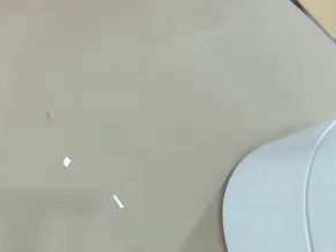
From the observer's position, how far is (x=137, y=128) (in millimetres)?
265

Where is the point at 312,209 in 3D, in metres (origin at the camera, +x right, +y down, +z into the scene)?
(0.067, 0.037, 0.186)

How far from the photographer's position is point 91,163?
0.249 m

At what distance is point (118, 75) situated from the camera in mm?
269

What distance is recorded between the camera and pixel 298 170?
0.682 feet

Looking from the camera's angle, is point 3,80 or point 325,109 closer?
point 3,80

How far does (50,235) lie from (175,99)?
0.118 meters

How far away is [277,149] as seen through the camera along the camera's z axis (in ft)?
0.824

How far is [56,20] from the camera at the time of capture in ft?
0.867

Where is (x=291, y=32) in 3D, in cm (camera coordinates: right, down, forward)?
(10.0, -7.8, 33.1)

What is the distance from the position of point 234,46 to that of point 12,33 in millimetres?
155

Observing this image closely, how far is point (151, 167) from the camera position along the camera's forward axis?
26.2cm

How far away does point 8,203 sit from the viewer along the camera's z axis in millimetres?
227

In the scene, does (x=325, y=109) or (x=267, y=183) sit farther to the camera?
(x=325, y=109)

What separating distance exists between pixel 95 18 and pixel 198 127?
0.325 feet

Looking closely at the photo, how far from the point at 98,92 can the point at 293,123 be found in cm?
14.6

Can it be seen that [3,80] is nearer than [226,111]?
Yes
